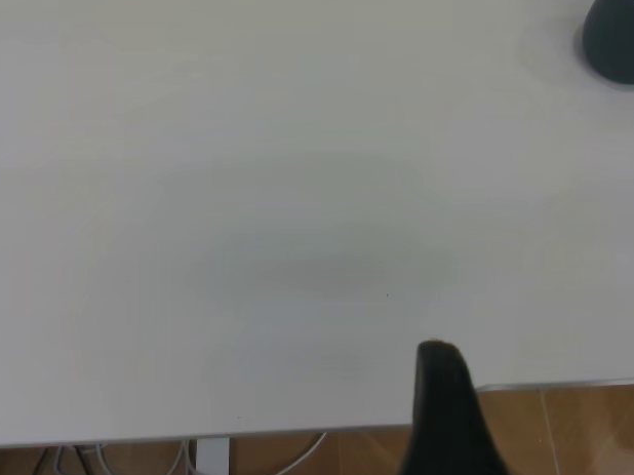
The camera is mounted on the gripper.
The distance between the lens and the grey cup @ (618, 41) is 52 centimetres.
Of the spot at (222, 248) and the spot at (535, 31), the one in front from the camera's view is the spot at (222, 248).
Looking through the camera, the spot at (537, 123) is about 53 centimetres away.
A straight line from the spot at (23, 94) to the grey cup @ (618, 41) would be 49 centimetres long.
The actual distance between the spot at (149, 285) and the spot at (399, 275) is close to 18 centimetres.
